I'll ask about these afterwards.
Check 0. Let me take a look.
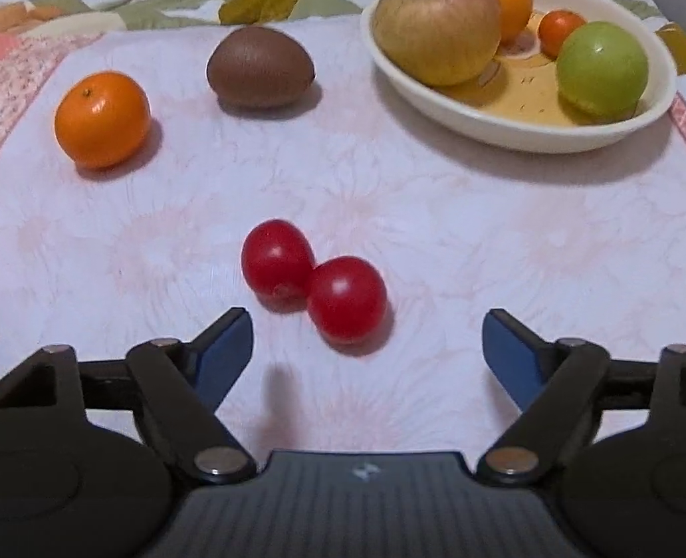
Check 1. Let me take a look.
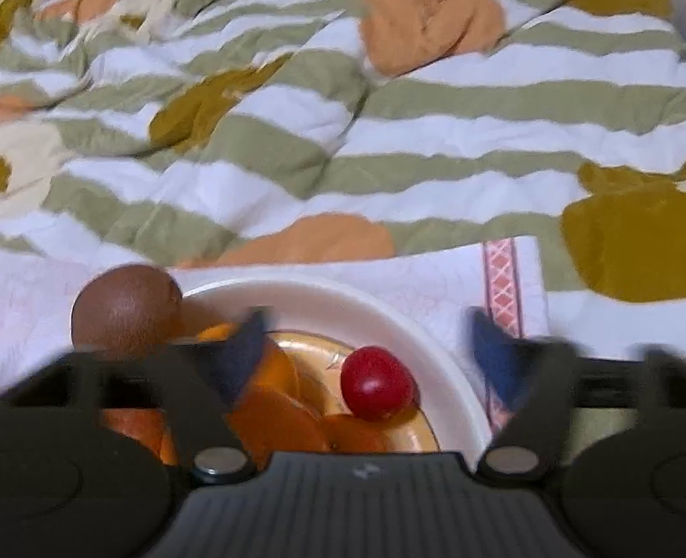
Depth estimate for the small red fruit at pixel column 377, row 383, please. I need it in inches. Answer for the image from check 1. 8.0
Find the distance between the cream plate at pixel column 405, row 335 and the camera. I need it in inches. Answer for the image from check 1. 8.3
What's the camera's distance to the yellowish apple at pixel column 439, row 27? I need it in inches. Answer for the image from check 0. 8.8
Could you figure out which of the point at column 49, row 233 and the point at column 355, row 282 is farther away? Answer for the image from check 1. point at column 49, row 233
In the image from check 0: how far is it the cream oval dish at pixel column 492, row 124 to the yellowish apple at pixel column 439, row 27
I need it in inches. 2.3
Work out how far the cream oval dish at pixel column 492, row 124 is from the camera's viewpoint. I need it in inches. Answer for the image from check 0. 8.4
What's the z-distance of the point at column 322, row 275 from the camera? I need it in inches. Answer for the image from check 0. 7.4
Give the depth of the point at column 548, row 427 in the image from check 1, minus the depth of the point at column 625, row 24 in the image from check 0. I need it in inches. -8.1
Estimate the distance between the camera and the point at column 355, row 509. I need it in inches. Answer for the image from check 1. 2.1
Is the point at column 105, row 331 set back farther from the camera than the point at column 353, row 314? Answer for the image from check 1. No
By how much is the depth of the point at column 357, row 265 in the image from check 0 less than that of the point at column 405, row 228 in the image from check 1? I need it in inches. 10.6
